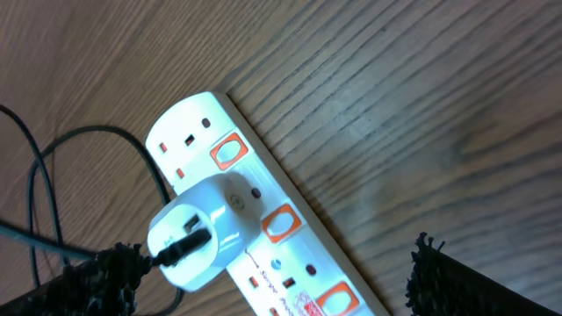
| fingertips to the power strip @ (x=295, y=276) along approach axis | 5 centimeters |
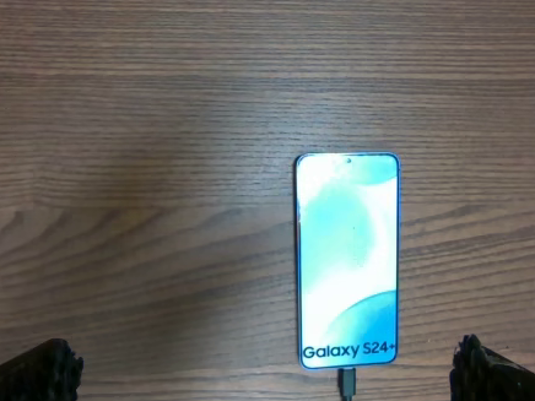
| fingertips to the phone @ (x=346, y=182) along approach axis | 20 centimeters |
